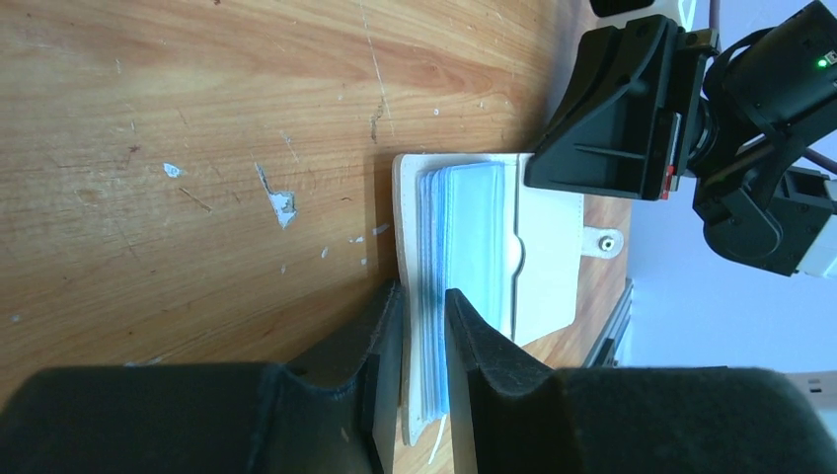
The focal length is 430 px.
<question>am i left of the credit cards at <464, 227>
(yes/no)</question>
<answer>Yes</answer>
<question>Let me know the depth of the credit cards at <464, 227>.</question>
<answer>About 171 mm</answer>
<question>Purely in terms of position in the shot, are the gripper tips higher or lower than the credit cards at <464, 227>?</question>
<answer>Lower</answer>
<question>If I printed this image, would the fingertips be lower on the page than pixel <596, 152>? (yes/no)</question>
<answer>Yes</answer>
